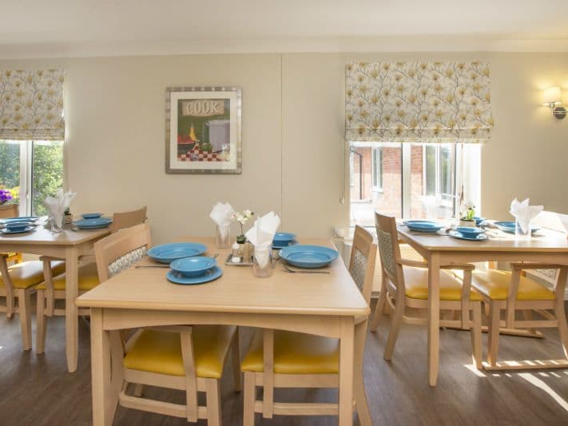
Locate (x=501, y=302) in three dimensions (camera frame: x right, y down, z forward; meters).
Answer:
(1.29, 0.53, 2.16)

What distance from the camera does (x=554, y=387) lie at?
203 cm

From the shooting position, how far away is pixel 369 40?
3262 mm

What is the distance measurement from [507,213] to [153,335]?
3.24 m

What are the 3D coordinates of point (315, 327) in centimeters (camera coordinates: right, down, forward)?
(11, 39, 123)

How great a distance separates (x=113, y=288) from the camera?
131 cm

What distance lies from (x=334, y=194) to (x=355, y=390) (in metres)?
2.12

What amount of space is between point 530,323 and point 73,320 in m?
2.72

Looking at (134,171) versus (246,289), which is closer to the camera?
(246,289)

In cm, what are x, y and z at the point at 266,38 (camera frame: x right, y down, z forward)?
(-16, -157, 322)

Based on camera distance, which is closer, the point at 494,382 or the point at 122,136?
the point at 494,382

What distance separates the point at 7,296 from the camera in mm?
2278

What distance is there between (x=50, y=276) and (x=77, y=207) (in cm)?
132

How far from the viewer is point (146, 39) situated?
128 inches

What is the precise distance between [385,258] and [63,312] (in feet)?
6.81

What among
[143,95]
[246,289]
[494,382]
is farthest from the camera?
[143,95]

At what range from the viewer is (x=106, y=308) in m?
1.28

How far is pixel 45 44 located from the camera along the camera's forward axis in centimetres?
332

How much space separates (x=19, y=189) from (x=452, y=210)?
4.33 m

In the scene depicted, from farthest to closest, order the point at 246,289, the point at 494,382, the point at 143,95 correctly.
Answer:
1. the point at 143,95
2. the point at 494,382
3. the point at 246,289

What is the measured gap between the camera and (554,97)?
3.22 m

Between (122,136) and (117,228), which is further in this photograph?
(122,136)

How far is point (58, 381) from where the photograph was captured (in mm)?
2004
